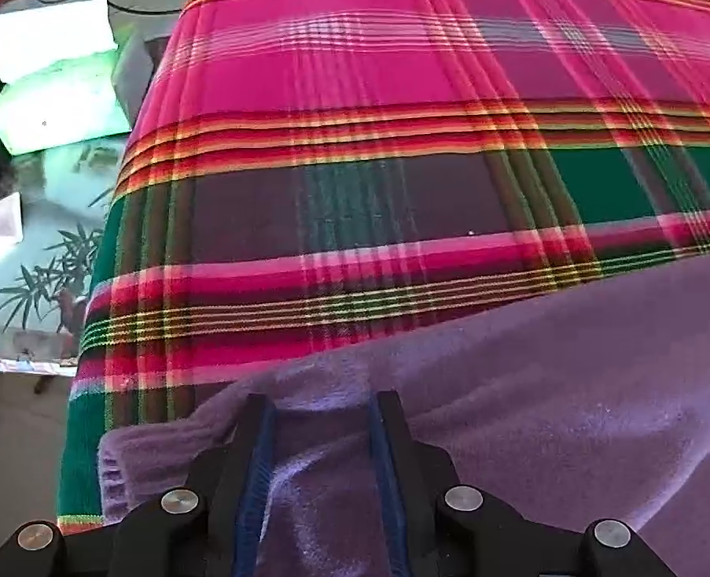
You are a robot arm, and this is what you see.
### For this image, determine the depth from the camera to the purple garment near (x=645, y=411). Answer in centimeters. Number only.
12.0

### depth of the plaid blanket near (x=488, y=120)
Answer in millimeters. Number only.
185

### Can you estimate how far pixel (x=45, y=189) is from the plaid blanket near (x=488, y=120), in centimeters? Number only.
34.7

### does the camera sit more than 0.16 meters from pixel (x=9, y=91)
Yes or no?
yes

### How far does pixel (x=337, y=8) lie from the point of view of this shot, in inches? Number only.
8.8

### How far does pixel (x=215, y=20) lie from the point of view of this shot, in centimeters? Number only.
22.2

